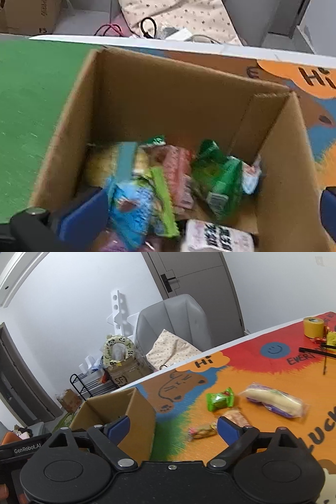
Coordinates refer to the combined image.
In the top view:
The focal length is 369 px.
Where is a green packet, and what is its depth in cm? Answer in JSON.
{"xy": [219, 177], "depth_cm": 24.8}
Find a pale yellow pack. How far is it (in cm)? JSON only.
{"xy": [103, 165], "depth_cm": 25.7}
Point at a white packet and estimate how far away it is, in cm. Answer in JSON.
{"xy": [217, 251], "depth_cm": 22.5}
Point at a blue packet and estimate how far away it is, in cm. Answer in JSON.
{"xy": [131, 209], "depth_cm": 20.6}
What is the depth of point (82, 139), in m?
0.249
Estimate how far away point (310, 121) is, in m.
0.423
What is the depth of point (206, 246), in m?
0.225
